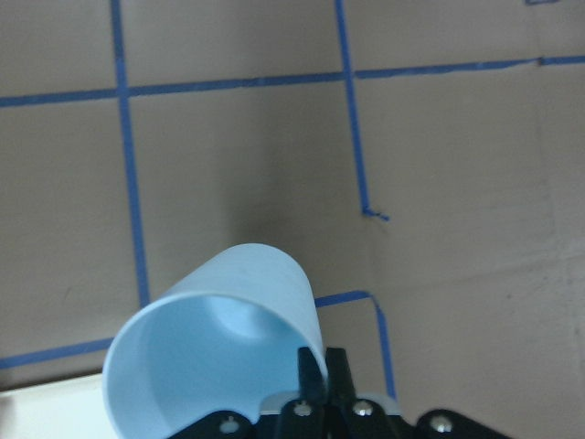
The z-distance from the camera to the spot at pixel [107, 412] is 0.152 metres.
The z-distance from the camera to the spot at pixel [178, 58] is 0.441 metres.
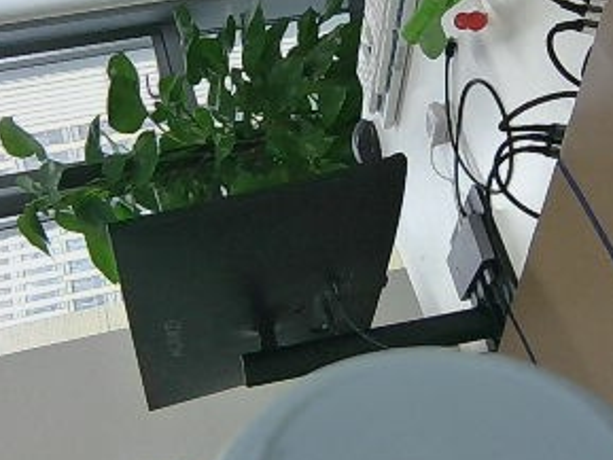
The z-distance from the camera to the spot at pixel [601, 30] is 0.692 metres.
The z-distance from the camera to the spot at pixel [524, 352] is 0.987 metres.
